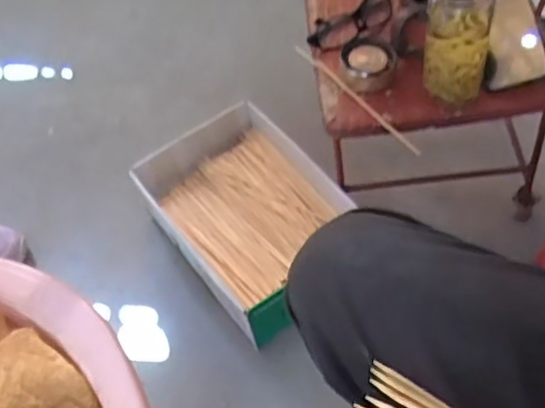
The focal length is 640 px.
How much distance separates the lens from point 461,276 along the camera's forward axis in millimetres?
413

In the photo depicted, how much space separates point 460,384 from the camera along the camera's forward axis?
39.0 cm

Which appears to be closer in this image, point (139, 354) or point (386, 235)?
point (386, 235)

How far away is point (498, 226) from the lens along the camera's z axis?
939 mm

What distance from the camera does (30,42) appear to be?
1.463 m

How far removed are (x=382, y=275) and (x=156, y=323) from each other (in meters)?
0.511

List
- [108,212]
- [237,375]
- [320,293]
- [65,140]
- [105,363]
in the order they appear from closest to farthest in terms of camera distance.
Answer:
[105,363] < [320,293] < [237,375] < [108,212] < [65,140]

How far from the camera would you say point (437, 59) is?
2.259 ft

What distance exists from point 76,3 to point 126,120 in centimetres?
38.9

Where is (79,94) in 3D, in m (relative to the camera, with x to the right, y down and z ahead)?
(-0.309, -0.176, 1.070)

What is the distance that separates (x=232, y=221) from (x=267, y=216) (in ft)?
0.156

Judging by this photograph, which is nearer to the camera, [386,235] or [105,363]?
[105,363]

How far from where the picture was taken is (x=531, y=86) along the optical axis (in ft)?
2.398

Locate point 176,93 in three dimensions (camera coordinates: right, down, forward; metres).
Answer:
(-0.157, -0.186, 1.097)

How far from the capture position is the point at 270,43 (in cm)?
124.7

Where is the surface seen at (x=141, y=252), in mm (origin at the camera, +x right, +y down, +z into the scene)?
(-184, 69, 927)

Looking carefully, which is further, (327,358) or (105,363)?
(327,358)

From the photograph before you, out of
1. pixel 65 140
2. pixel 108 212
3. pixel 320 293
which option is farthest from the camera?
pixel 65 140

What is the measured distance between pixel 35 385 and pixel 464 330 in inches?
10.12

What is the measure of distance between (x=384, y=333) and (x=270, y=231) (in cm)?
47.3

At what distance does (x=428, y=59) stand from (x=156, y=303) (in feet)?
1.576

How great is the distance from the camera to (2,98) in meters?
1.058

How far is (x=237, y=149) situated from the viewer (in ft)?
3.079
